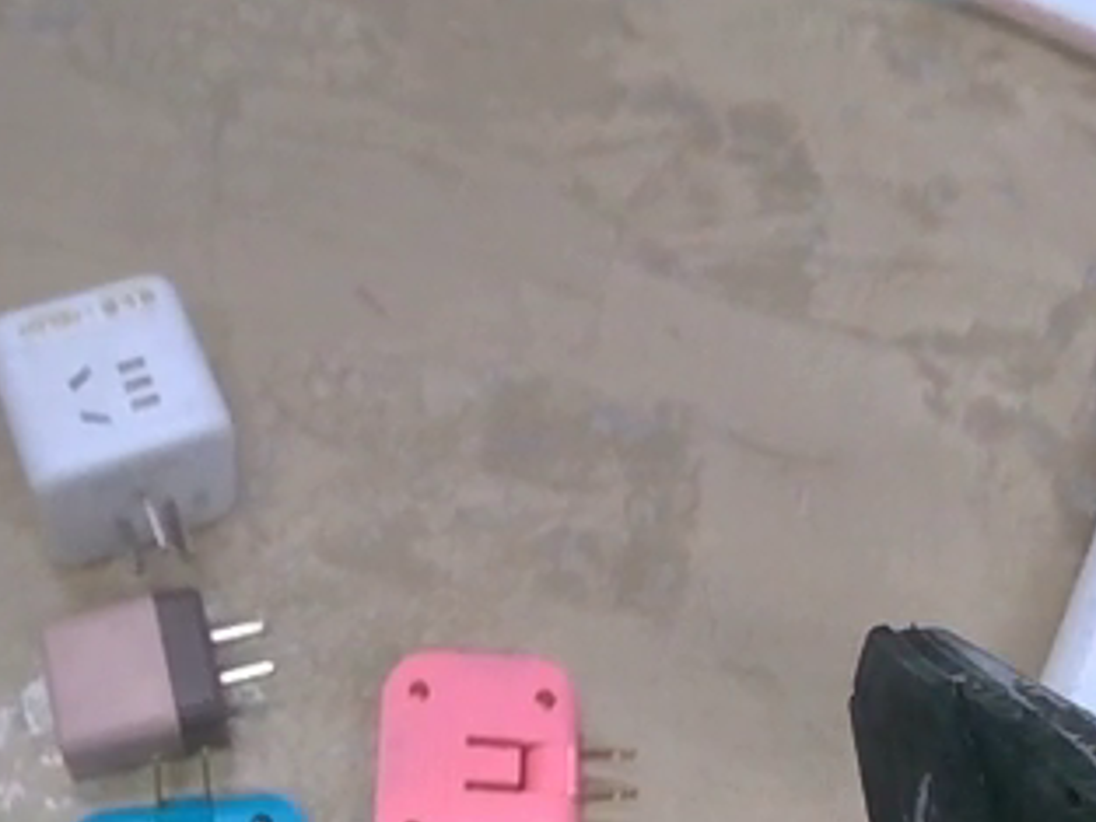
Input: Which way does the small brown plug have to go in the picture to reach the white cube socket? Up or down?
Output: Up.
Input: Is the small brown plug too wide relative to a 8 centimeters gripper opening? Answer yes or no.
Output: No.
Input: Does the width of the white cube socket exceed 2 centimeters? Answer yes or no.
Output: Yes.
